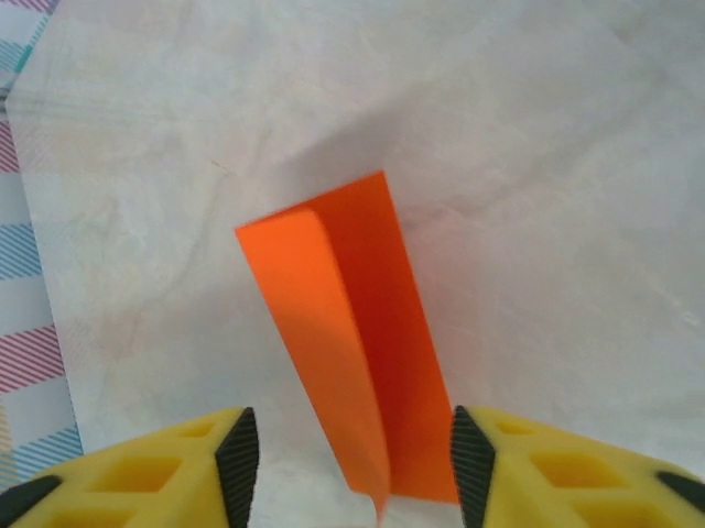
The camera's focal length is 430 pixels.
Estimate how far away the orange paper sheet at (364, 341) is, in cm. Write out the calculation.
True size ≈ 19.2 cm
Endpoints: (308, 201), (428, 499)
Apparent size = √((428 − 308)² + (499 − 201)²) = 321 px
Distance from the camera = focal length × true size ÷ apparent size = 430 × 19.2 ÷ 321 = 25.7 cm
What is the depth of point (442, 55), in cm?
20.3
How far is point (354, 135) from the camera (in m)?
0.243
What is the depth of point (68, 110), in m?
0.507
